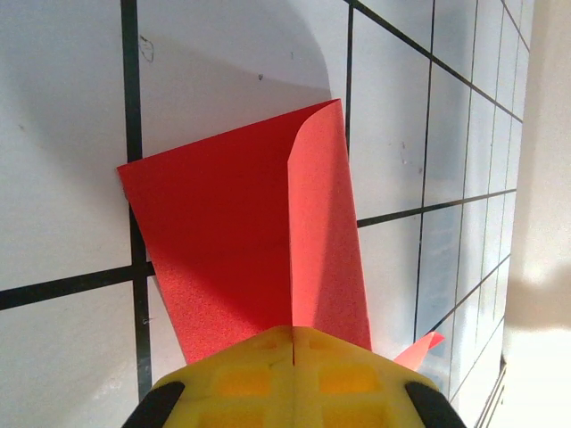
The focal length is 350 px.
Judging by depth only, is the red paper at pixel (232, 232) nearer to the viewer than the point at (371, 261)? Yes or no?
Yes
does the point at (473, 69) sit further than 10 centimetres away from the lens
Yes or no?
Yes
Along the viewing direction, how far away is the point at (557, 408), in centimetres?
It's roughly 58.0 centimetres from the lens.
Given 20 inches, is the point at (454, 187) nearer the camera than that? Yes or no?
Yes
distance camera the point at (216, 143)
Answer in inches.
Roughly 4.1 inches.
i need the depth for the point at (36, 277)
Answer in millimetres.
Roughly 74 millimetres from the viewpoint.
